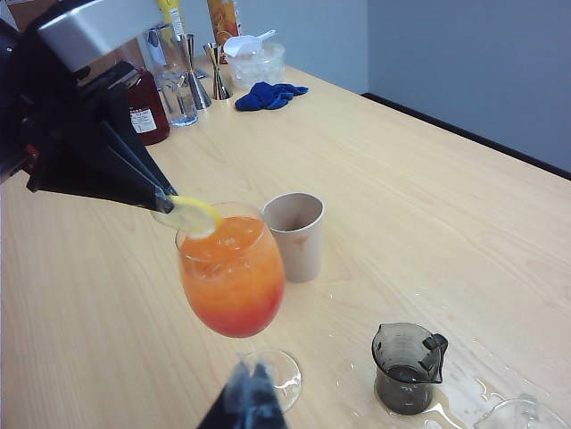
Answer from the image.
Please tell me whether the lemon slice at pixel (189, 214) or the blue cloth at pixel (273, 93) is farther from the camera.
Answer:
blue cloth
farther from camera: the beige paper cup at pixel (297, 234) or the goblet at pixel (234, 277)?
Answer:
beige paper cup
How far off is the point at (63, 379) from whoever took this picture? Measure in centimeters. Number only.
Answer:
43.9
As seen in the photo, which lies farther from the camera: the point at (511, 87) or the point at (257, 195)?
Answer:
point at (511, 87)
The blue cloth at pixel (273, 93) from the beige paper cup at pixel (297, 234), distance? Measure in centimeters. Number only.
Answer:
60.8
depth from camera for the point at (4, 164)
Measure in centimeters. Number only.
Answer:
22.7
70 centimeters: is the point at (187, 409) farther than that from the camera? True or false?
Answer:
false
